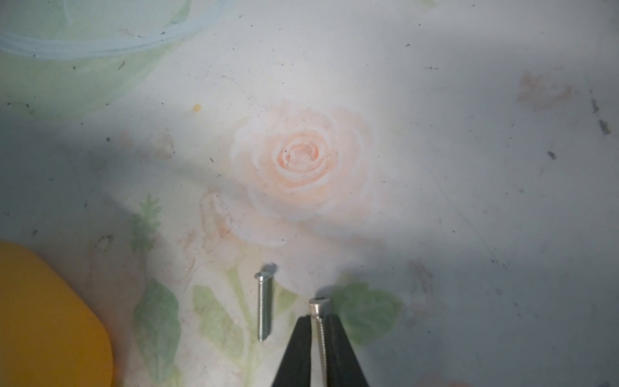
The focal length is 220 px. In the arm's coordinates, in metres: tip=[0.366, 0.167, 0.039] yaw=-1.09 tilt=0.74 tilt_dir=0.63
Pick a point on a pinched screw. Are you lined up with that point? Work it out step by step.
Pinched screw: pixel (321, 306)
Where the gripper would land if lowered straight down: (320, 313)
Offset right in the image ~ 0.001 m
Offset up in the image ~ 0.003 m
Image right, in the arm's axes = (cos(yaw), sin(yaw)) = (cos(-1.09), sin(-1.09)) = (0.462, -0.887)
Image up, in the arm's axes = (-sin(yaw), cos(yaw)) = (0.887, 0.462)
Move = offset right * image right + offset up * image up = 0.001 * (0.462, -0.887) + 0.003 * (0.887, 0.462) = (0.003, 0.000) m
New position = tip + move = (0.366, 0.167) + (0.003, 0.000) = (0.369, 0.167) m
Length of the move = sqrt(0.003**2 + 0.000**2) = 0.003 m
Lined up (within 0.02 m)? 0.003 < 0.02, so yes
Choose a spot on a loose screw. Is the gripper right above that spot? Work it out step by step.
Loose screw: pixel (263, 304)
Where the gripper would land if lowered straight down: (320, 313)
Offset right in the image ~ -0.033 m
Offset up in the image ~ 0.002 m
Image right, in the arm's axes = (cos(yaw), sin(yaw)) = (cos(-1.09), sin(-1.09)) = (0.462, -0.887)
Image up, in the arm's axes = (-sin(yaw), cos(yaw)) = (0.887, 0.462)
Move = offset right * image right + offset up * image up = -0.033 * (0.462, -0.887) + 0.002 * (0.887, 0.462) = (-0.013, 0.030) m
New position = tip + move = (0.366, 0.167) + (-0.013, 0.030) = (0.353, 0.197) m
Length of the move = sqrt((-0.013)**2 + 0.030**2) = 0.033 m
Lined up (within 0.02 m)? 0.033 >= 0.02, so no
